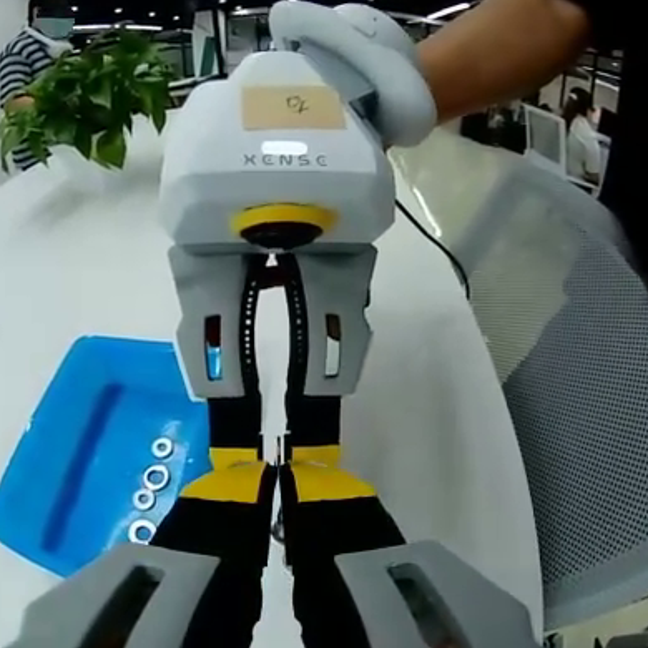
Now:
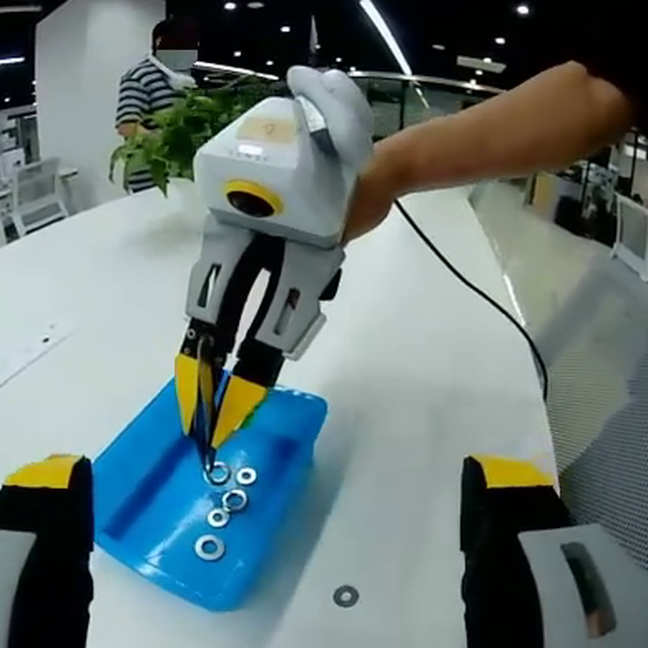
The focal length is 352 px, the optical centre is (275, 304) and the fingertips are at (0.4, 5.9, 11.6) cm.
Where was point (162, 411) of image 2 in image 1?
[66, 389]
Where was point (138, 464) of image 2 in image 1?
[56, 458]
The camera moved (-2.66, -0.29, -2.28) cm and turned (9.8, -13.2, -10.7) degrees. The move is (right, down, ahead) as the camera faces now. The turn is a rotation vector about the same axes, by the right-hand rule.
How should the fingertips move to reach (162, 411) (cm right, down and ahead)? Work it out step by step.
Match in image 1: (66, 389)
Lens distortion: too large to triangulate
Depth by eye ≈ 25.0 cm
Right of the camera ≈ -8.7 cm
Down from the camera ≈ 8.1 cm
From the fingertips = (right, down, depth) - fingertips = (-8.7, 8.1, 25.0) - (0.4, 5.9, 11.6) = (-9.1, 2.2, 13.4) cm
Between the fingers? no
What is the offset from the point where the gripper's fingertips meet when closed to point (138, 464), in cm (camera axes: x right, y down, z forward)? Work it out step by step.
Match in image 1: (56, 458)
Lens distortion: too large to triangulate
Depth by eye ≈ 22.7 cm
Right of the camera ≈ -10.1 cm
Down from the camera ≈ 11.8 cm
From the fingertips = (right, down, depth) - fingertips = (-10.1, 11.8, 22.7) - (0.4, 5.9, 11.6) = (-10.5, 5.9, 11.1) cm
Between the fingers? no
